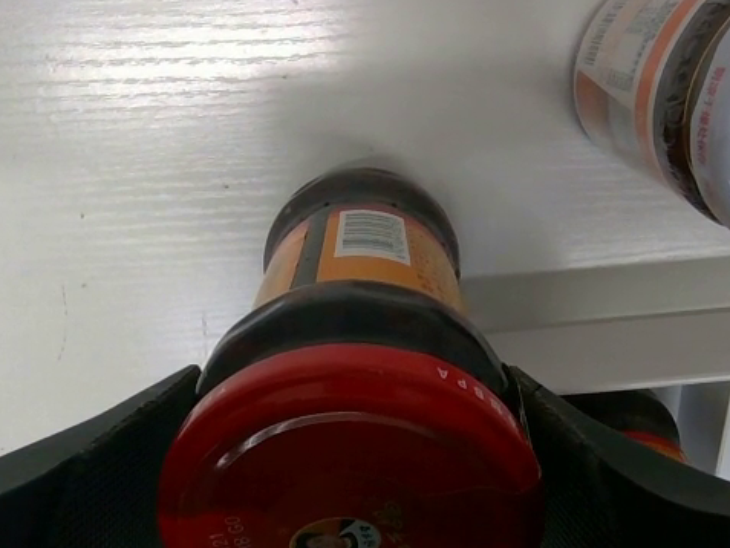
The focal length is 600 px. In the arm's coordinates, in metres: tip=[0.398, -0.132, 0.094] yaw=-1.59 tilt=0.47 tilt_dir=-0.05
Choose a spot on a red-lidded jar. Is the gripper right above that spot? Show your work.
Red-lidded jar: pixel (351, 498)
Going straight down, the gripper lands at: (349, 375)
Offset right in the picture ≈ 0.002 m
Offset up in the picture ≈ 0.010 m (as if seen from straight overhead; perspective puts the point's pixel below the landing spot)
Picture right, in the arm's axes = (cos(yaw), sin(yaw)) = (cos(-1.59), sin(-1.59)) = (-0.019, -1.000)
Picture up, in the arm's axes = (-sin(yaw), cos(yaw)) = (1.000, -0.019)
Move = offset right × picture right + offset up × picture up = 0.002 × (-0.019, -1.000) + 0.010 × (1.000, -0.019) = (0.010, -0.002) m
New position = tip + move = (0.398, -0.132) + (0.010, -0.002) = (0.408, -0.134) m
Distance to move = √(0.010² + (-0.002)²) = 0.010 m
Lined up (within 0.02 m)? 0.010 < 0.02, so yes
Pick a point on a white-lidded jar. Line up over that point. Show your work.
White-lidded jar: pixel (718, 72)
Going straight down, the gripper lands at: (349, 375)
Offset right in the picture ≈ 0.070 m
Offset up in the picture ≈ 0.071 m
Picture right, in the arm's axes = (cos(yaw), sin(yaw)) = (cos(-1.59), sin(-1.59)) = (-0.019, -1.000)
Picture up, in the arm's axes = (-sin(yaw), cos(yaw)) = (1.000, -0.019)
Move = offset right × picture right + offset up × picture up = 0.070 × (-0.019, -1.000) + 0.071 × (1.000, -0.019) = (0.070, -0.071) m
New position = tip + move = (0.398, -0.132) + (0.070, -0.071) = (0.468, -0.203) m
Distance to move = √(0.070² + (-0.071)²) = 0.100 m
Lined up before the move (within 0.02 m)? 0.100 ≥ 0.02, so no
